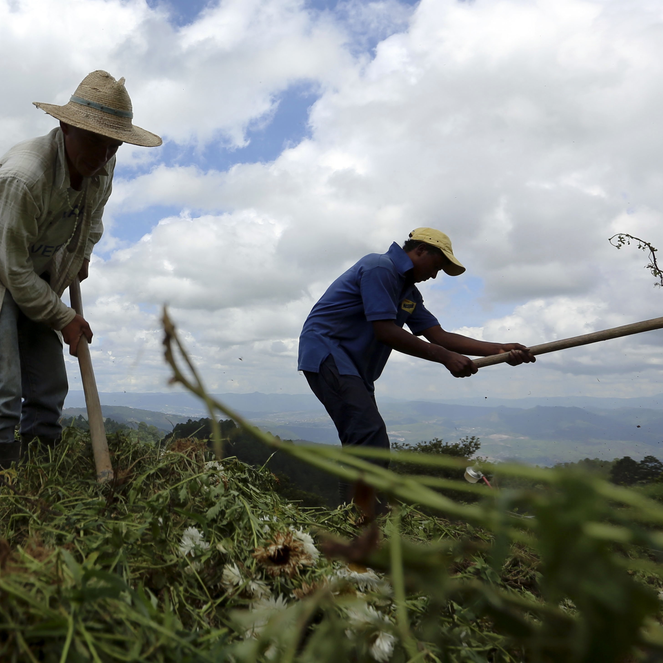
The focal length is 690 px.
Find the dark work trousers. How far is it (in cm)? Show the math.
Location: (19, 387)
Edges: (5, 463), (29, 317)
Span in pixels = √((29 − 5)² + (463 − 317)²) = 148 px
Actual span ≈ 46.9 cm
Depth = focal length × actual span ÷ span in pixels = 690 × 46.9 ÷ 148 = 218.7 cm
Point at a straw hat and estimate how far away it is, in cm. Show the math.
Location: (103, 110)
Edges: (36, 101), (162, 141)
Span in pixels = √((162 − 36)² + (141 − 101)²) = 132 px
Actual span ≈ 42.4 cm
Depth = focal length × actual span ÷ span in pixels = 690 × 42.4 ÷ 132 = 221.6 cm
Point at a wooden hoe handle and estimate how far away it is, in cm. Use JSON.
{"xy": [622, 330], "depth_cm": 274.9}
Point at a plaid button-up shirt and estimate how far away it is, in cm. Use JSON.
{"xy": [10, 242], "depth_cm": 209.1}
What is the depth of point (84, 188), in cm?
230.2
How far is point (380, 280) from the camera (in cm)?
280.7
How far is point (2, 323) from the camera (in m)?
2.158
